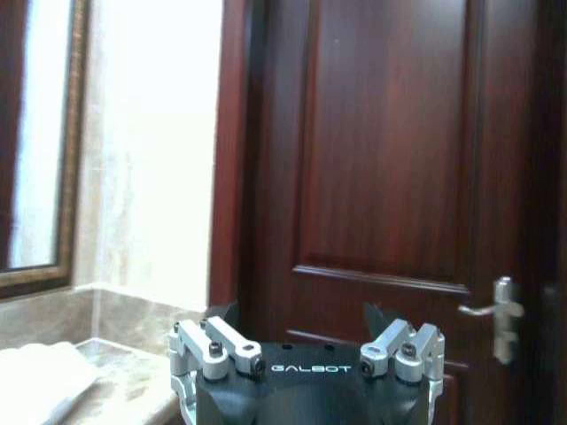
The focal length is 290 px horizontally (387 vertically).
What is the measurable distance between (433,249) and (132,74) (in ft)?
2.967

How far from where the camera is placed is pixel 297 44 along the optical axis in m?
0.802

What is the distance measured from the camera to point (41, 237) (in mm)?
903

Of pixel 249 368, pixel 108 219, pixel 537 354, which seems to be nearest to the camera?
pixel 249 368

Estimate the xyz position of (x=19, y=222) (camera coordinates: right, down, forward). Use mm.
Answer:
(-858, 16, 918)

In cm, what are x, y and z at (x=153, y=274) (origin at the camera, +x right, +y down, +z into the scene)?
(-37.3, 12.3, 80.1)

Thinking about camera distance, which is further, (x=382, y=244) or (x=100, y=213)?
(x=100, y=213)

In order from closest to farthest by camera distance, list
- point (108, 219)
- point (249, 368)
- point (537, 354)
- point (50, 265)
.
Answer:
point (249, 368) → point (537, 354) → point (50, 265) → point (108, 219)

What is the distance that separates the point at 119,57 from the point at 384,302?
92.1 cm

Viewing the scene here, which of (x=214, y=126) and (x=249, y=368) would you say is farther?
(x=214, y=126)

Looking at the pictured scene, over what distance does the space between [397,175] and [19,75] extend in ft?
3.954

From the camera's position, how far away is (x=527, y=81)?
2.110 feet

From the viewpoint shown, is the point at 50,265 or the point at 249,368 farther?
the point at 50,265

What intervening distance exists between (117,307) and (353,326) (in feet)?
2.157

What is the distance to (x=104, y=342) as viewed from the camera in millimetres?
816

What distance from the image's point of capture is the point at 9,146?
94.2 cm

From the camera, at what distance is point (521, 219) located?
2.103 feet

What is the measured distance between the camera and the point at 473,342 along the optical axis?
664mm

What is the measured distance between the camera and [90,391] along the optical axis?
0.616 metres

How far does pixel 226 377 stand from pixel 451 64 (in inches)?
30.80

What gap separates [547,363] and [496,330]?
0.303 feet

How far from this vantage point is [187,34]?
2.634 feet

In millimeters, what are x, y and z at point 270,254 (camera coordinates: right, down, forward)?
(-48, 80, 806)
